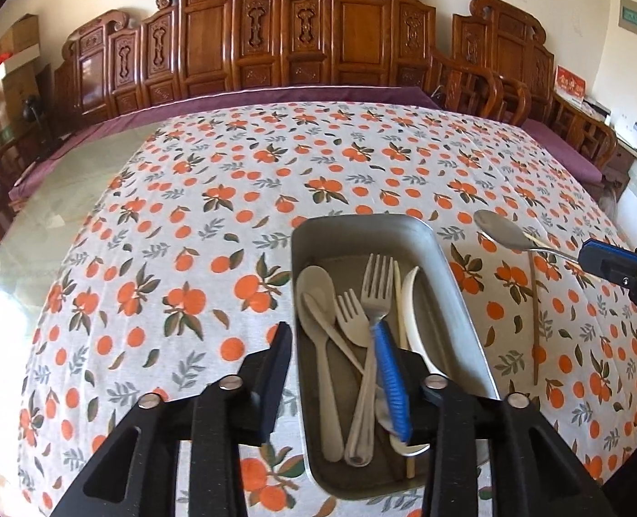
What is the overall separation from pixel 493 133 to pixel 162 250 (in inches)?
28.48

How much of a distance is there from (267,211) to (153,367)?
0.212 meters

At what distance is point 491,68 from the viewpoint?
96.6cm

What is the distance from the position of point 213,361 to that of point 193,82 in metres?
1.314

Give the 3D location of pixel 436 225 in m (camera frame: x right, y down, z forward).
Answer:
(0.140, -0.040, 0.312)

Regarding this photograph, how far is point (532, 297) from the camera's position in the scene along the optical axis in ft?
0.792

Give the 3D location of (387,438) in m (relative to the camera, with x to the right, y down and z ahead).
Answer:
(0.048, 0.129, 0.167)

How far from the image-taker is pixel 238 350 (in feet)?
0.704

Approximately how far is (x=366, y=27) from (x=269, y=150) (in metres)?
1.016

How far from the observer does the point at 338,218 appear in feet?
0.785

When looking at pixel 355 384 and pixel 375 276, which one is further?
pixel 375 276

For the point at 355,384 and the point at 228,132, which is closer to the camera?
the point at 355,384

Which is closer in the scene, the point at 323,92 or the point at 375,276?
the point at 375,276

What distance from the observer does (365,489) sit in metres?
0.139

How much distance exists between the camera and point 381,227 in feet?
0.811

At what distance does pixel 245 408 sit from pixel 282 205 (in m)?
0.283

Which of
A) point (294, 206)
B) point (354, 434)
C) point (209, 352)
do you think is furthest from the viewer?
point (294, 206)

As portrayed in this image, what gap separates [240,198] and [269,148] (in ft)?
0.449

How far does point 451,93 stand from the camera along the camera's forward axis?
866 millimetres

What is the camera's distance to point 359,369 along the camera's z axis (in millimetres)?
197

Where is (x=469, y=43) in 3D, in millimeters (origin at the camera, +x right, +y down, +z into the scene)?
(714, -1060, 912)

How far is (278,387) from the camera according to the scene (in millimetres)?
88

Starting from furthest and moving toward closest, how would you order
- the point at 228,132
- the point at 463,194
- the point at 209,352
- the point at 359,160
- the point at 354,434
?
the point at 228,132
the point at 359,160
the point at 463,194
the point at 209,352
the point at 354,434
